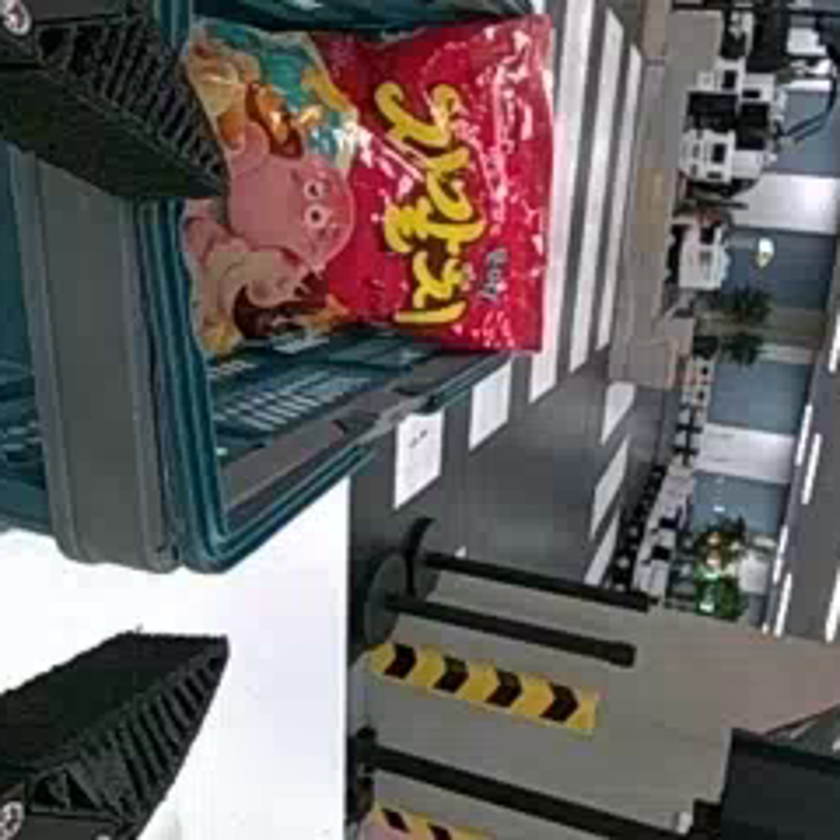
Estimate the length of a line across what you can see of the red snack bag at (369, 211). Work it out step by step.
Actual size ≈ 13.8 cm
Edges: (368, 45), (371, 321)
Size in pixels = sqrt((371 - 368)^2 + (321 - 45)^2) = 276 px
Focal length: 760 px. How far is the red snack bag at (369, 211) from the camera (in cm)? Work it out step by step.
Depth = focal length * actual size / size in pixels = 760 * 13.8 / 276 = 38.0 cm
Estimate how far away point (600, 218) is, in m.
5.280
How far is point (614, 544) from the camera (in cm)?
914.7
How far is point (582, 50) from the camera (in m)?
4.052
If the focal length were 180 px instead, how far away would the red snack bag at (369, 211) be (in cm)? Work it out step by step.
Depth = focal length * actual size / size in pixels = 180 * 13.8 / 276 = 9.0 cm
